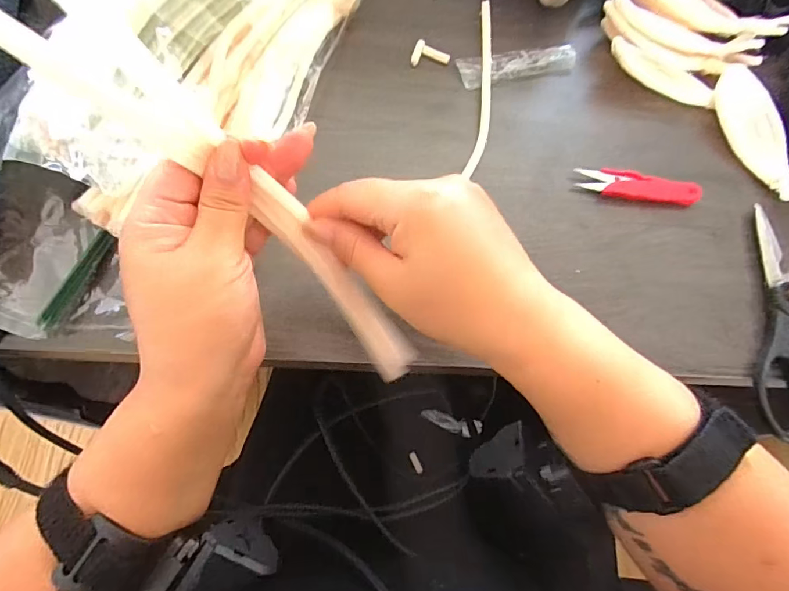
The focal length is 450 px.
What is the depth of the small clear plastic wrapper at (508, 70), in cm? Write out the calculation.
Edge pixels: (459, 75), (576, 58)
Actual span ≈ 11.0 cm
Span in pixels = √((576 - 459)² + (75 - 58)²) = 118 px
Distance from the camera = focal length × actual span / span in pixels = 450 × 11.0 / 118 = 41.9 cm
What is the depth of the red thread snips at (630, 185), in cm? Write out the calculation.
Edge pixels: (573, 171), (703, 193)
Actual span ≈ 11.1 cm
Span in pixels = √((703 - 573)² + (193 - 171)²) = 132 px
Distance from the camera = focal length × actual span / span in pixels = 450 × 11.1 / 132 = 37.8 cm
